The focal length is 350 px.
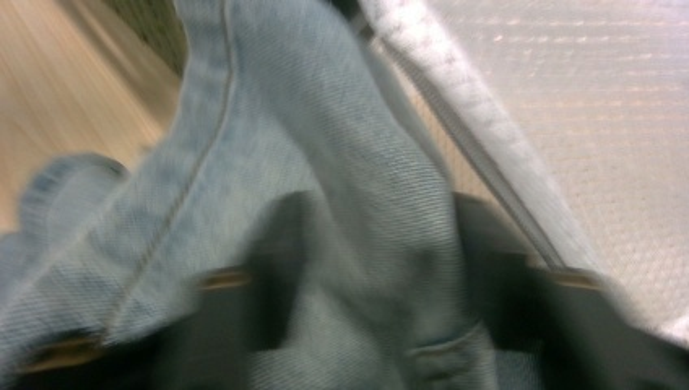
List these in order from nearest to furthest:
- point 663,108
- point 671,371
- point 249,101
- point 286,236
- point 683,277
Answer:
point 671,371
point 286,236
point 249,101
point 683,277
point 663,108

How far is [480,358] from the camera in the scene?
84mm

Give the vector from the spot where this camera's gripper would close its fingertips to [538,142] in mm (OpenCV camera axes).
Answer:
(131, -44, 139)

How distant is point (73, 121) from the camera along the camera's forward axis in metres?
0.26

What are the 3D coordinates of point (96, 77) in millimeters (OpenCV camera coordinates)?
(-196, -93, 277)

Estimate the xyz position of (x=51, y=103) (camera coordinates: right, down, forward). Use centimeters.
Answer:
(-21.9, -6.9, 26.3)

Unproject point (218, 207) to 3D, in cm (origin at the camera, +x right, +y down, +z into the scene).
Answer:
(-3.9, 0.4, 11.0)

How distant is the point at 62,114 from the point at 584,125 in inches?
15.23

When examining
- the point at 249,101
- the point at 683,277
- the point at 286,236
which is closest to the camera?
the point at 286,236

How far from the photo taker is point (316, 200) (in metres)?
0.11

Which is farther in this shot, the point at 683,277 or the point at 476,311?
the point at 683,277

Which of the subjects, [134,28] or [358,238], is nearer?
[358,238]

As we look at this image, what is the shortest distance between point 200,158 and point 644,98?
335mm

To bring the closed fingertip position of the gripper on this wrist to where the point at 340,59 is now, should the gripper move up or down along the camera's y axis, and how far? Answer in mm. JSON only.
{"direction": "up", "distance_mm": 43}

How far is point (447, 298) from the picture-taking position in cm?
8.9

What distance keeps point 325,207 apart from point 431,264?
3.7 cm

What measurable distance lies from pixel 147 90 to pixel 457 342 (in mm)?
284

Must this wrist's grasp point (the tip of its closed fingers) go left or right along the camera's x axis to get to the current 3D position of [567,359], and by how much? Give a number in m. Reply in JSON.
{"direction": "right", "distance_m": 0.028}

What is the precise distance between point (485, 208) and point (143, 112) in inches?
10.14

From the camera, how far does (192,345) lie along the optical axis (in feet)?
0.17

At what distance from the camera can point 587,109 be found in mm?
269

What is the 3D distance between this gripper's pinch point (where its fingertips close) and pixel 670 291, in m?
0.21

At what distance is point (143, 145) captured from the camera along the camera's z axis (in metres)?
0.24

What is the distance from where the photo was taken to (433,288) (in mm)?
90

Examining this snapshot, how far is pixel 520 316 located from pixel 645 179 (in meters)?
0.24

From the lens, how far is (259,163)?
11.5 cm
